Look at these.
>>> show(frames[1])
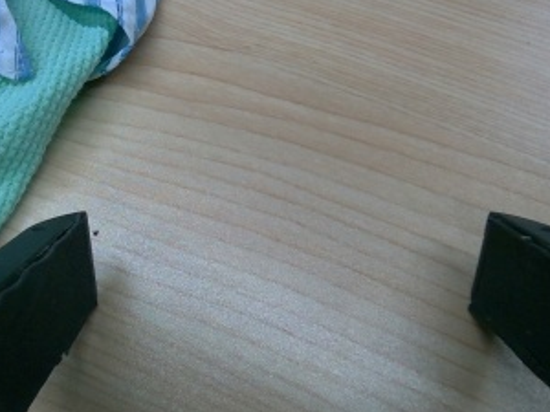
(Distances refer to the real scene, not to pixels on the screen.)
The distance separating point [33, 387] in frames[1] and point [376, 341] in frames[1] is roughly 0.07 m.
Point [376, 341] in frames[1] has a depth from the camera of 0.09 m.
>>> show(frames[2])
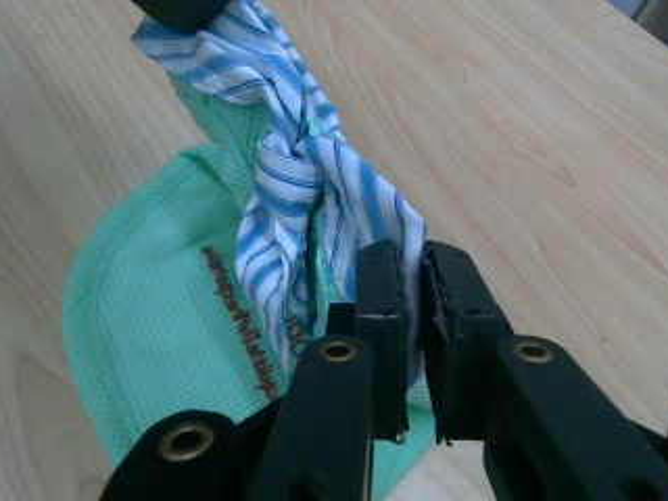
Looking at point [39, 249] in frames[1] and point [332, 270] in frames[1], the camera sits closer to point [39, 249] in frames[1].
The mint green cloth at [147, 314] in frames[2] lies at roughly 0.20 m from the camera.
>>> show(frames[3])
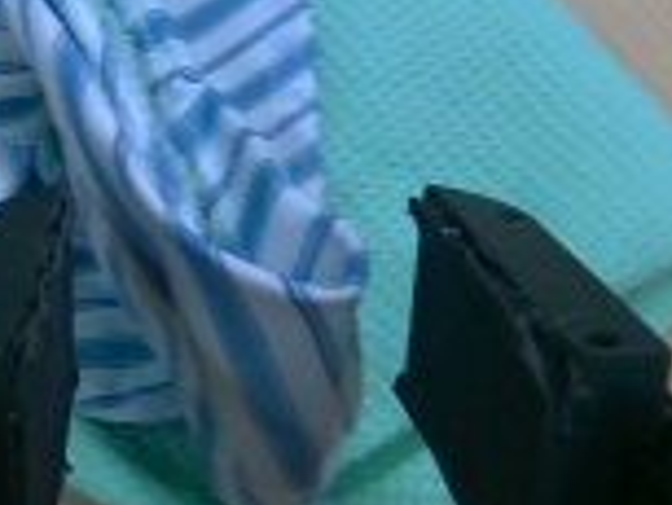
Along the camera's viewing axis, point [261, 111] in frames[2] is 0.14 m out.
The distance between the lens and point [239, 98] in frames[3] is 0.15 m.
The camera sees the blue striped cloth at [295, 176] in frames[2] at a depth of 0.10 m.
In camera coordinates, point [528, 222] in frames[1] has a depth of 0.08 m.
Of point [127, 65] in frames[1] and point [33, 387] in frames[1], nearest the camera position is point [33, 387] in frames[1].
